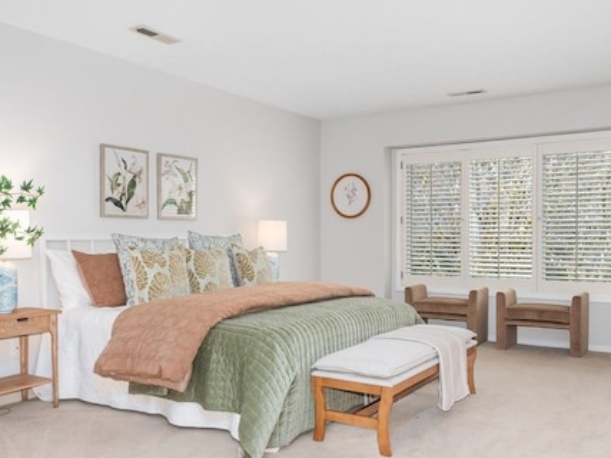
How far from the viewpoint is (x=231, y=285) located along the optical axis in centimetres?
492

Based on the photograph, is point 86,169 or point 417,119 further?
point 417,119

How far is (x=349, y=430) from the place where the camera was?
11.7 ft

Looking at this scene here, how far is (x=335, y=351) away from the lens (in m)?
3.63

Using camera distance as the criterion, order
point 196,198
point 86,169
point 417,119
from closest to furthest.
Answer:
1. point 86,169
2. point 196,198
3. point 417,119

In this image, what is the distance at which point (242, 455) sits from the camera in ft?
10.1

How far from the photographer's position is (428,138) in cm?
674

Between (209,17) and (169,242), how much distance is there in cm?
171

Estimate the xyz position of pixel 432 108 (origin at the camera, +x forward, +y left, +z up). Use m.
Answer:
(6.70, -1.36, 1.30)

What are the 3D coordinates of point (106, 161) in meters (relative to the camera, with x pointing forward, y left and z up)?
(4.85, 1.52, 0.52)

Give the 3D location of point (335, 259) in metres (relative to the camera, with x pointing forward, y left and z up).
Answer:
(7.40, -0.35, -0.36)

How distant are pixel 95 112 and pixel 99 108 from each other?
6cm

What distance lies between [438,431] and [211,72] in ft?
11.2

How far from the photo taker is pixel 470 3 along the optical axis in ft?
12.0

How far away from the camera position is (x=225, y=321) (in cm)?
353

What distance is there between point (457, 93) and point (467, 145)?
788mm

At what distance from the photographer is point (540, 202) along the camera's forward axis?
20.3 ft

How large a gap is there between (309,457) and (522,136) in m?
4.25

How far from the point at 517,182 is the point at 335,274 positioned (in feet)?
7.53

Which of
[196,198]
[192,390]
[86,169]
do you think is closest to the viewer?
[192,390]

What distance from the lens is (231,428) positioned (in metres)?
3.41

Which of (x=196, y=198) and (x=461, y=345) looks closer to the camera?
(x=461, y=345)

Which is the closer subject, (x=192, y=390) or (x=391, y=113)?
(x=192, y=390)
